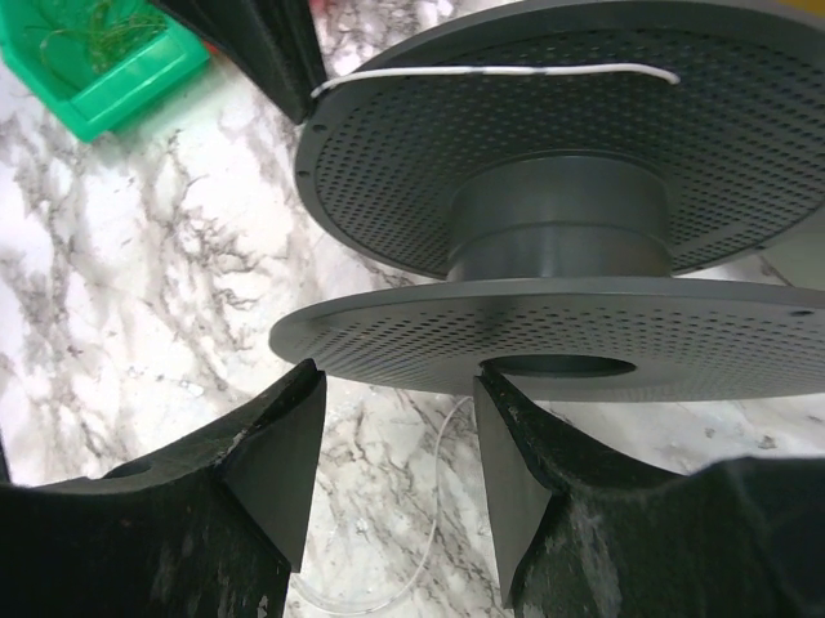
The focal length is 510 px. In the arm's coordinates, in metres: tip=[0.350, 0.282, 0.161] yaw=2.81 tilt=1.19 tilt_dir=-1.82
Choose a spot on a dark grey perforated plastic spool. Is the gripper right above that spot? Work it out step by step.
Dark grey perforated plastic spool: pixel (691, 187)
Where the gripper would land: (465, 425)
Gap right in the picture: about 0.091 m
Gap up in the picture: about 0.055 m
Picture right, in the arm's axes = (cos(yaw), sin(yaw)) = (cos(2.81), sin(2.81)) = (-0.946, 0.326)
Picture up, in the arm's axes = (-sin(yaw), cos(yaw)) = (-0.326, -0.946)
Move = gap right * picture right + gap up * picture up = 0.091 * (-0.946, 0.326) + 0.055 * (-0.326, -0.946) = (-0.104, -0.022) m
Target = tip + move = (0.350, 0.282) + (-0.104, -0.022) = (0.246, 0.260) m
Length of the move = sqrt((-0.104)^2 + (-0.022)^2) = 0.106 m
Lined up (within 0.02 m)? 0.106 >= 0.02, so no
